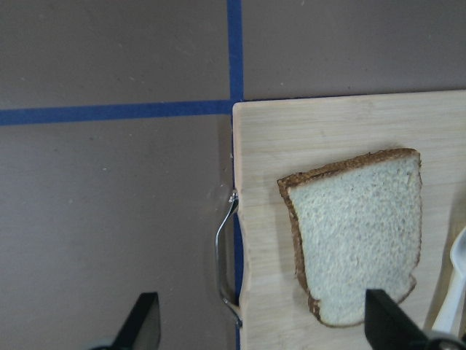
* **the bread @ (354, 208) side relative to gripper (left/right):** right
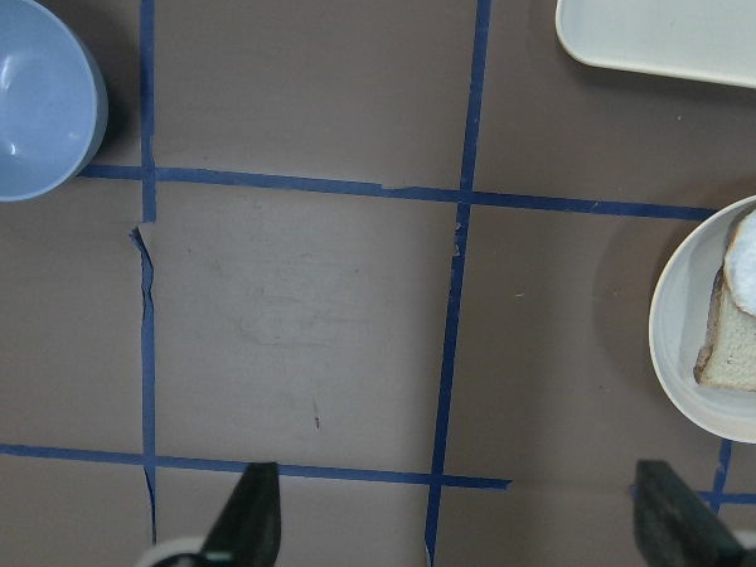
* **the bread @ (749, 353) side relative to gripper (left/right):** right
